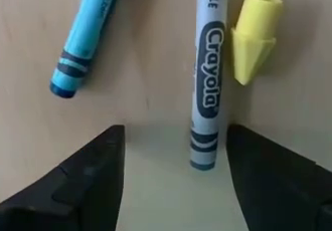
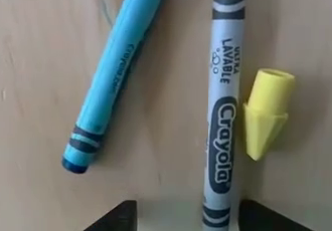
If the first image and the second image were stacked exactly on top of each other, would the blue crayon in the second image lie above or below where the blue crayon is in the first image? below
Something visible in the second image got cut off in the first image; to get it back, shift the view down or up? up
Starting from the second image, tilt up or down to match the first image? down
